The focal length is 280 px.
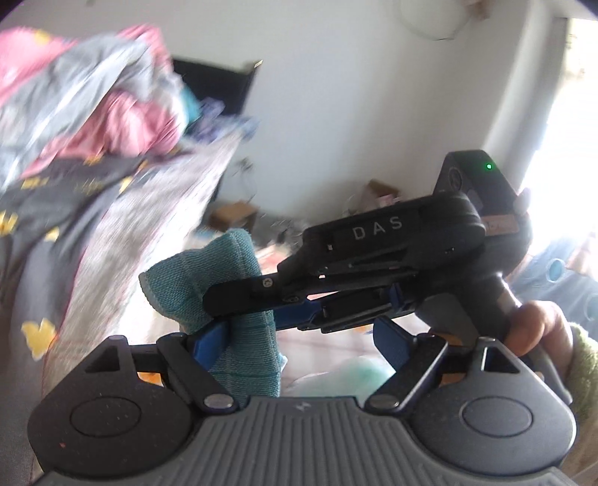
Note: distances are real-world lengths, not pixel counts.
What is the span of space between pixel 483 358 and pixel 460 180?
0.116m

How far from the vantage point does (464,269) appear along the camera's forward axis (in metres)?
0.120

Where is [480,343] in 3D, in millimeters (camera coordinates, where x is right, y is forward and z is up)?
(66, 80, -35)

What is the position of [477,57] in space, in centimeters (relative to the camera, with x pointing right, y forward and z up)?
(128.5, 136.6, 137.2)

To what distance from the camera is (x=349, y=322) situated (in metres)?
0.167

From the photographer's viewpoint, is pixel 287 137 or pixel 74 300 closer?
pixel 74 300

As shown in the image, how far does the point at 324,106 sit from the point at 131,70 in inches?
53.84

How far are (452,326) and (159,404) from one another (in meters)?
0.136

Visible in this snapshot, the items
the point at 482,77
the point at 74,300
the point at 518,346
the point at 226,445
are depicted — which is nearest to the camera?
the point at 226,445

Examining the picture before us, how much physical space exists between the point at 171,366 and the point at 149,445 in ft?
0.107

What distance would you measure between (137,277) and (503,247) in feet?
1.260

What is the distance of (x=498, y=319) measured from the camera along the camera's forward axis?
11.4cm

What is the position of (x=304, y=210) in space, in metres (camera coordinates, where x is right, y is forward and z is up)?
(0.039, 2.081, 0.244)

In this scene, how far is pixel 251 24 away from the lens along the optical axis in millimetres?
1376

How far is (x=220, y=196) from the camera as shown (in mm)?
1963

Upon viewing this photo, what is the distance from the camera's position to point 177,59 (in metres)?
1.369

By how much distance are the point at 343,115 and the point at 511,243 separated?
6.156ft

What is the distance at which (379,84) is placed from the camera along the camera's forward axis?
5.432 feet

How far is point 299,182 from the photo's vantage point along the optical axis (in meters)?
1.975

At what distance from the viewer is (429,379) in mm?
68

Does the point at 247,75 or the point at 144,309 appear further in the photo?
the point at 247,75

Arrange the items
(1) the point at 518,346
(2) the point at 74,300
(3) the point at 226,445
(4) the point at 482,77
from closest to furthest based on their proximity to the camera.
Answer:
1. (3) the point at 226,445
2. (1) the point at 518,346
3. (2) the point at 74,300
4. (4) the point at 482,77
